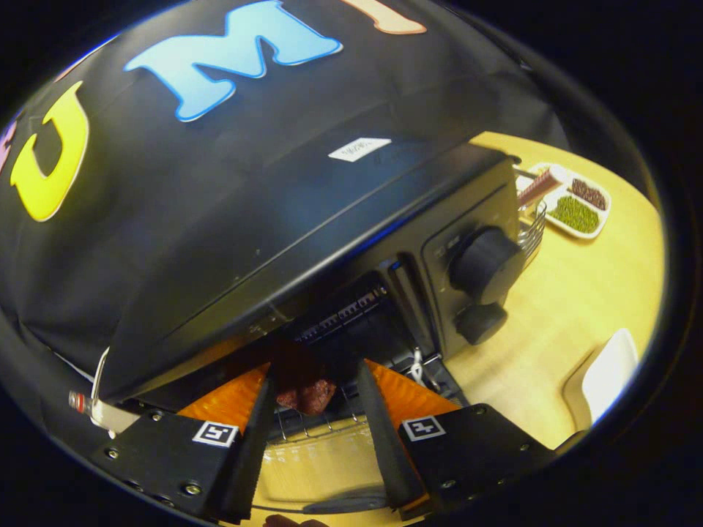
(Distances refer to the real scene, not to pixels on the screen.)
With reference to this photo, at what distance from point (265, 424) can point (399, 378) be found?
0.08 m

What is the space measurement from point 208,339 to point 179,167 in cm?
36.7

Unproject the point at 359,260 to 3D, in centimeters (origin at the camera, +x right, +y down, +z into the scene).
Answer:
(0.3, -0.1, 7.4)

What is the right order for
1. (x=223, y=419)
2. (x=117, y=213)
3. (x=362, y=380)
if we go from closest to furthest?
(x=223, y=419)
(x=362, y=380)
(x=117, y=213)

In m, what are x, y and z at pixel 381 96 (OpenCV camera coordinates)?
(0.075, -0.352, 0.335)

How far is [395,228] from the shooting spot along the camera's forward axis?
72 millimetres

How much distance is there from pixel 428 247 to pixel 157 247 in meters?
0.43

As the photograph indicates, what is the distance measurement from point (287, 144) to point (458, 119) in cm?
39.6

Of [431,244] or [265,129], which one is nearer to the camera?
[431,244]

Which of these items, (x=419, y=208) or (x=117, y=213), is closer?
(x=419, y=208)

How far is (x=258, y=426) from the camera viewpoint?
0.07 metres

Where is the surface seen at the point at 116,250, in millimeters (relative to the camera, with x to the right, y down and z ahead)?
(-421, -31, 265)

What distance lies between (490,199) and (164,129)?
1.443ft

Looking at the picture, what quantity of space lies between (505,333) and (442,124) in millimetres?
464

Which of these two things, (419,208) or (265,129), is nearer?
(419,208)

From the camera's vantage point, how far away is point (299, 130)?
12.81 inches

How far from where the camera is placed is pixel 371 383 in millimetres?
109

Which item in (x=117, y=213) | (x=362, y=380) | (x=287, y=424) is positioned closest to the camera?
(x=362, y=380)

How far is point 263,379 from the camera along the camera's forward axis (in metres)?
0.11

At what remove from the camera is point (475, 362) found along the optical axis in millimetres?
190

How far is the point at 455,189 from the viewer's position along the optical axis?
7.2cm

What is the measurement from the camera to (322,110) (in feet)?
1.05

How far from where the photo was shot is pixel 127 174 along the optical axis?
0.23m
